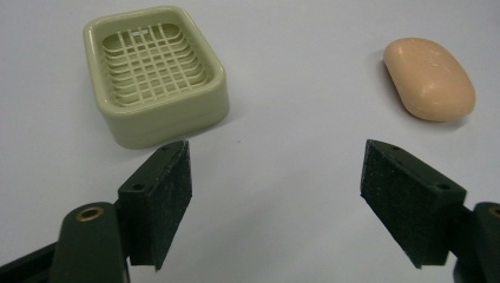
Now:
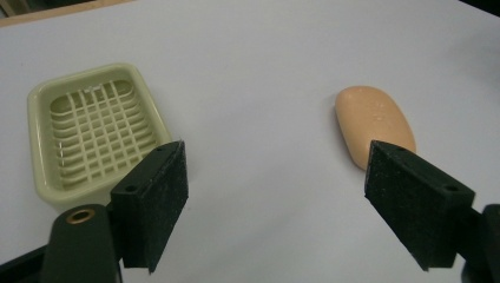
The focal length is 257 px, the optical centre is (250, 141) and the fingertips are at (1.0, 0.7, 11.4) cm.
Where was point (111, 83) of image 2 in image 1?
[159, 25]
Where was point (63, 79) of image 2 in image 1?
[114, 17]
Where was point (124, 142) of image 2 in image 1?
[175, 77]
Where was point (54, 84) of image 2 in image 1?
[107, 21]
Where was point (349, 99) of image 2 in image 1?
[399, 52]
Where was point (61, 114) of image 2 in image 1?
[114, 51]
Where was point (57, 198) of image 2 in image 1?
[114, 112]
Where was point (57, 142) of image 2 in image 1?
[111, 73]
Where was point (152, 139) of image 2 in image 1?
[203, 75]
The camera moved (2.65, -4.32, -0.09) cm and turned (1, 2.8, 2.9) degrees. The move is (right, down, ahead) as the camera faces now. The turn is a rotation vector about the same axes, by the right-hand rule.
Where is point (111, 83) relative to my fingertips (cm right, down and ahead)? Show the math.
Same point in image 1: (159, 25)
Lens distortion: small
Without the rotation = (159, 25) rotated by (-1, -2.8, -2.9) degrees = (140, 33)
Disparity in y = 33 - 83 = -50 px
Pixels from centre = 33 - 141 = -108 px
Depth = (focal length * move down - pixels from centre * move ahead) / disparity = (257 * (-4.32) - (-108) * (-0.09)) / (-50) = (-1110.24 - 9.72) / (-50) = -1119.96 / (-50) = 22.4 cm
Right of the camera ≈ -12.2 cm
Down from the camera ≈ -5.2 cm
From the fingertips = (right, down, depth) - fingertips = (-12.2, -5.2, 22.4) - (1.0, 0.7, 11.4) = (-13.2, -5.9, 11.0) cm
Is that point where the fingertips would close? no
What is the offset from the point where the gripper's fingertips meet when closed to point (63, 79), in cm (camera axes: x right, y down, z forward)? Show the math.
Same point in image 1: (114, 17)
Lens distortion: small
Without the rotation = (114, 17) rotated by (-1, -2.8, -2.9) degrees = (92, 27)
Disparity in y = 27 - 79 = -52 px
Pixels from centre = 27 - 141 = -114 px
Depth = (focal length * move down - pixels from centre * move ahead) / disparity = (257 * (-4.32) - (-114) * (-0.09)) / (-52) = (-1110.24 - 10.26) / (-52) = -1120.5 / (-52) = 21.5 cm
Right of the camera ≈ -15.8 cm
Down from the camera ≈ -5.3 cm
From the fingertips = (right, down, depth) - fingertips = (-15.8, -5.3, 21.5) - (1.0, 0.7, 11.4) = (-16.8, -6.0, 10.1) cm
Is that point where the fingertips would close? no
